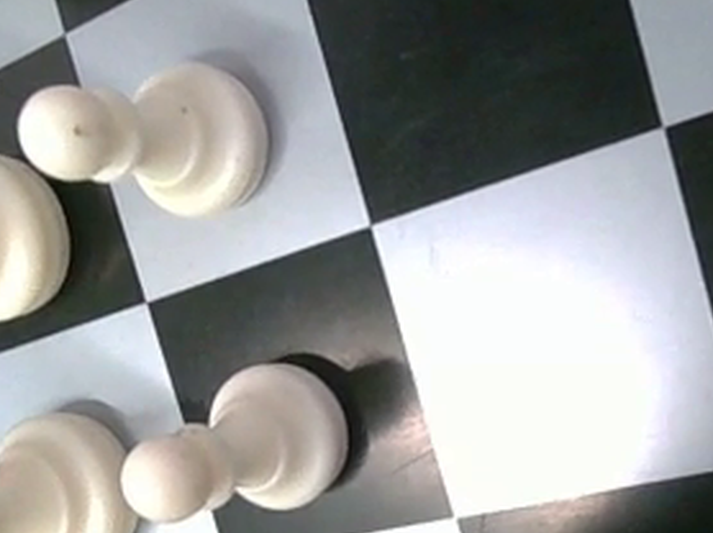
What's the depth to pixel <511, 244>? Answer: 9.7 centimetres
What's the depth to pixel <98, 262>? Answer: 12.5 centimetres
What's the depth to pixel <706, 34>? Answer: 8.7 centimetres
